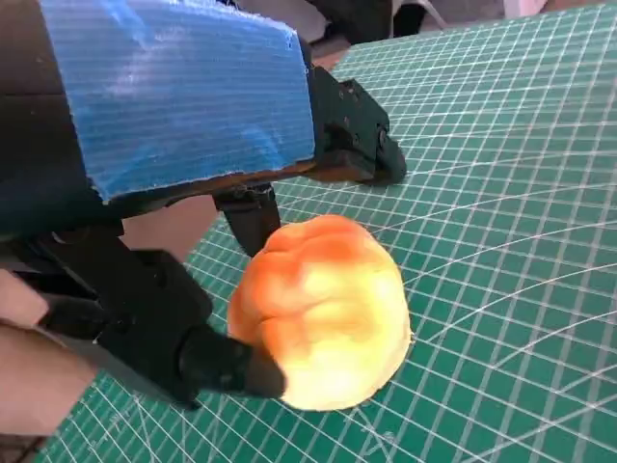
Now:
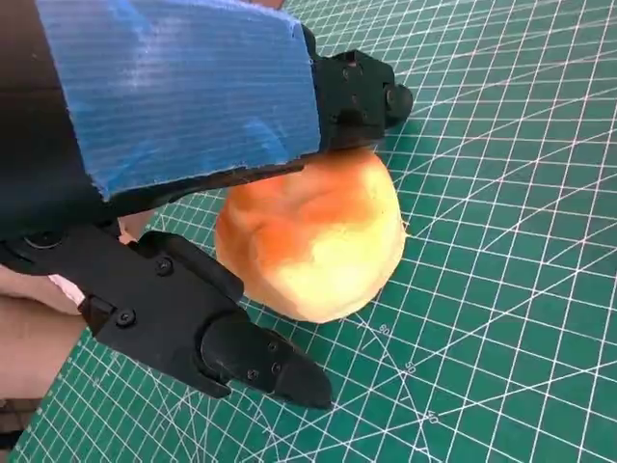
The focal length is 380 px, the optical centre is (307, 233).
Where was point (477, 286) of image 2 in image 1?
[487, 406]
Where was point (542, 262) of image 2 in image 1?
[554, 391]
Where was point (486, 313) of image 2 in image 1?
[495, 437]
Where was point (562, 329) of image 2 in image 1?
out of view
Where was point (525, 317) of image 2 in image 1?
[535, 449]
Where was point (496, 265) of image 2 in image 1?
[507, 386]
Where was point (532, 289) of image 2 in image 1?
[542, 419]
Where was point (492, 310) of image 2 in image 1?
[501, 435]
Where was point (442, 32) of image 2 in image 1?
[464, 138]
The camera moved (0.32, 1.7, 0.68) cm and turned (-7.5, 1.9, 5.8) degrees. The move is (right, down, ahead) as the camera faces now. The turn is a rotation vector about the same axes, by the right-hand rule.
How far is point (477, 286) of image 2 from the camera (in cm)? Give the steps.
In image 1: (487, 406)
Lens distortion: small
With the camera's turn undone = (487, 406) rotated by (7.5, -1.9, -5.8) degrees = (477, 330)
Disparity in y = 330 − 286 = 44 px
Pixels from centre = 330 − 233 = 97 px
Depth = (focal length × move down − pixels from centre × move ahead) ÷ disparity = (380 × 1.7 − 97 × 0.68) ÷ 44 = (646 − 65.96) ÷ 44 = 580.04 ÷ 44 = 13.2 cm
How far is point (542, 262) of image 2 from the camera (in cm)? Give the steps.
In image 1: (554, 391)
Lens distortion: small
With the camera's turn undone = (554, 391) rotated by (7.5, -1.9, -5.8) degrees = (539, 310)
Disparity in y = 310 − 262 = 48 px
Pixels from centre = 310 − 233 = 77 px
Depth = (focal length × move down − pixels from centre × move ahead) ÷ disparity = (380 × 1.7 − 77 × 0.68) ÷ 48 = (646 − 52.36) ÷ 48 = 593.64 ÷ 48 = 12.4 cm
